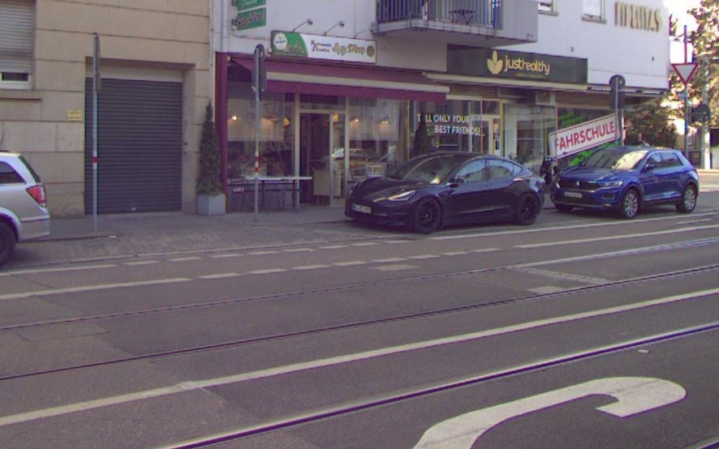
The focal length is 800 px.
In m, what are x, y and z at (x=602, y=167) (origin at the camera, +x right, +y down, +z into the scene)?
(5.38, -1.29, 18.91)

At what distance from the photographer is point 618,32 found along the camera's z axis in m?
25.8

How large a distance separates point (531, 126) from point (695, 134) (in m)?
40.5

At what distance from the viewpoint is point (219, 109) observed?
1626 centimetres

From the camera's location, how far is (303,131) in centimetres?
2027

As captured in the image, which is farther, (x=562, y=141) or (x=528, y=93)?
(x=562, y=141)

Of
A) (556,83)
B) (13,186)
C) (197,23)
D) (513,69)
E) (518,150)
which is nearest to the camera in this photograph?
(13,186)

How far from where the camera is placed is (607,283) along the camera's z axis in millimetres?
8760

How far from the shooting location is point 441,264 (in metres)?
9.96

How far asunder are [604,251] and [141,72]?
9226 mm

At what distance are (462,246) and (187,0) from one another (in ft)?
25.3

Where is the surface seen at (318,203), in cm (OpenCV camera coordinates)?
(-92, -44, 1762)

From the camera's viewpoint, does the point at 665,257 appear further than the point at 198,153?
No

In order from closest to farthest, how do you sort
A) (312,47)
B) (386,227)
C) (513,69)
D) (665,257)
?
1. (665,257)
2. (386,227)
3. (312,47)
4. (513,69)

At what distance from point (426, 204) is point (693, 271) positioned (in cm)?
595

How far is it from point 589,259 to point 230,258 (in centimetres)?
451

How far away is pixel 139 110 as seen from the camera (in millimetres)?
15575

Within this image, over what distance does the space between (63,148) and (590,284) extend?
9.73m

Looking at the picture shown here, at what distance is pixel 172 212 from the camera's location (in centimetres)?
1507

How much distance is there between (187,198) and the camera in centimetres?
1614

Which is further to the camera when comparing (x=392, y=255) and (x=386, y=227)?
(x=386, y=227)

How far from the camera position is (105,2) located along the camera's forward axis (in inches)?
567

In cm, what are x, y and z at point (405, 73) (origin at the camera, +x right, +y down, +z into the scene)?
(109, -351, 1938)
